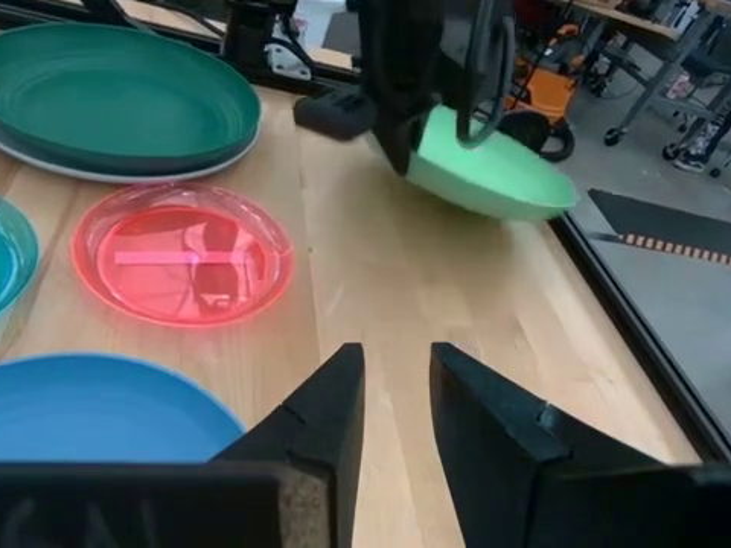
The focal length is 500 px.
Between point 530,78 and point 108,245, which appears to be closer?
point 108,245

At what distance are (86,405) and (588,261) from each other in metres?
0.474

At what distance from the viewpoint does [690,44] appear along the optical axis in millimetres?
3138

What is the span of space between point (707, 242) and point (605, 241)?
31.44 inches

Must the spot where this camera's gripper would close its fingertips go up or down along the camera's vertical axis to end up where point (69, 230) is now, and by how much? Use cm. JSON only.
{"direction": "up", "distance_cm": 5.0}

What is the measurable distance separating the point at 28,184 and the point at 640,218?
2.851 meters

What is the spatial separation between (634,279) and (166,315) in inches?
89.56

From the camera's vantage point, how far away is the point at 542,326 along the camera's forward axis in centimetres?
44.1

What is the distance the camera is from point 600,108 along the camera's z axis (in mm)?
3795

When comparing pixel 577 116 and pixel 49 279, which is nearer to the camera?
pixel 49 279

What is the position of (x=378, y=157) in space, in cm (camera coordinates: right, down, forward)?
(1.4, -13.3, 56.6)

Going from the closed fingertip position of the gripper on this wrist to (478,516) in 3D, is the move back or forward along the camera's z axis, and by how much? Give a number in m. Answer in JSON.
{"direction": "back", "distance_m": 0.032}

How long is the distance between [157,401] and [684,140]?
4.133 m

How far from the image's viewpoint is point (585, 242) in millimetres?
545

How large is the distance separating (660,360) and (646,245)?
2.303 m

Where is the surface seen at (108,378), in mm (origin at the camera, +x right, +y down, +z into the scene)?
(-136, 55, 255)

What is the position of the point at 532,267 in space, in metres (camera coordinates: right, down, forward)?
(0.167, -0.007, 0.505)

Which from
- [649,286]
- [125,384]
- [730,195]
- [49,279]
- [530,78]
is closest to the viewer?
[125,384]

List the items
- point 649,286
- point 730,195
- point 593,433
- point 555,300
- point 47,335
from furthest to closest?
1. point 730,195
2. point 649,286
3. point 555,300
4. point 47,335
5. point 593,433

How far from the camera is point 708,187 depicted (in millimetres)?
3306

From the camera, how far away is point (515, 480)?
0.065 m

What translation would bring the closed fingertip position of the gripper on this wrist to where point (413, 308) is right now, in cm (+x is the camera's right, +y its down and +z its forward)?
(3.2, 0.9, 29.5)

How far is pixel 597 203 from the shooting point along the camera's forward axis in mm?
2618

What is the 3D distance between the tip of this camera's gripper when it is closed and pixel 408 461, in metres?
0.218

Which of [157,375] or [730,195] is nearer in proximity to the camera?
[157,375]

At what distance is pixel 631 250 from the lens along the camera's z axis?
7.742 feet

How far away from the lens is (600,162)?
120.37 inches
